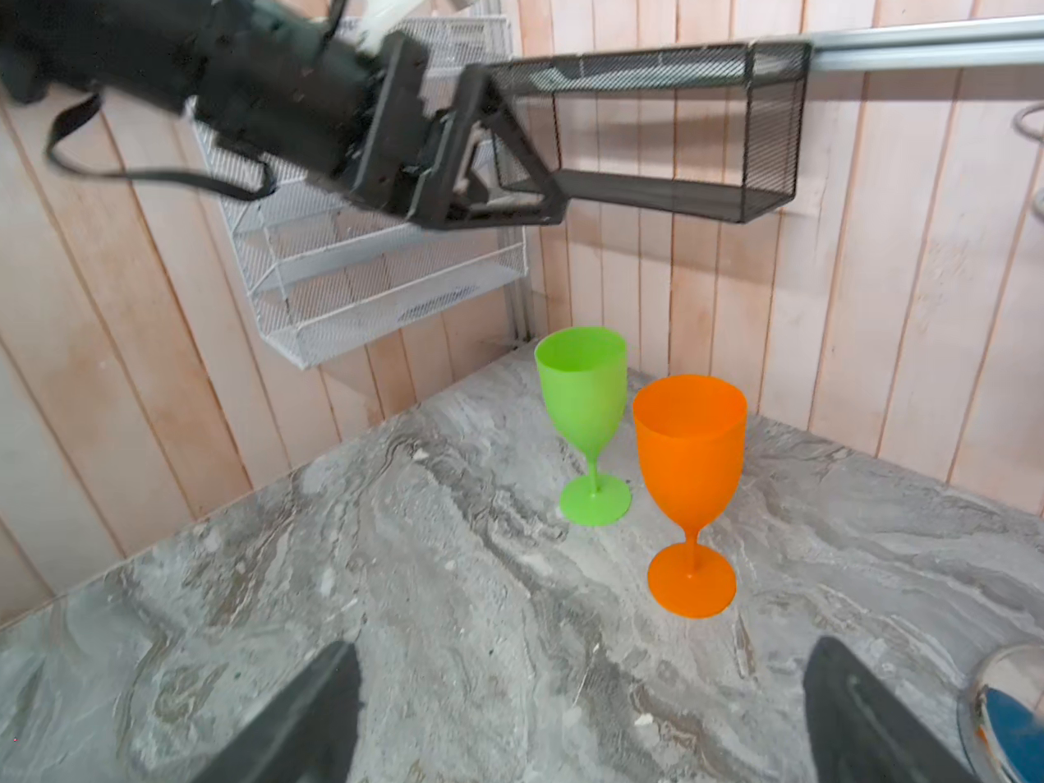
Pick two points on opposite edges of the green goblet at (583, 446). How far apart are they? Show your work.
True span ≈ 18.6 cm
Edges: (580, 327), (586, 525)
Span in pixels = sqrt((586 - 580)^2 + (525 - 327)^2) = 198 px
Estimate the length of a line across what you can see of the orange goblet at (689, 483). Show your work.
True span ≈ 18.6 cm
Edges: (689, 375), (689, 617)
Span in pixels = 617 - 375 = 242 px
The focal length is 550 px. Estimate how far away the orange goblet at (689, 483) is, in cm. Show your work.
Depth = focal length * true span / span in pixels = 550 * 18.6 / 242 = 42.3 cm
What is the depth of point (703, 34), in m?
0.60
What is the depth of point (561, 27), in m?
0.71
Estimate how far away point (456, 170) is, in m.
0.23
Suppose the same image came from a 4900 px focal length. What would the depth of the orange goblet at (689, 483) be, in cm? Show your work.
Depth = focal length * true span / span in pixels = 4900 * 18.6 / 242 = 376.6 cm
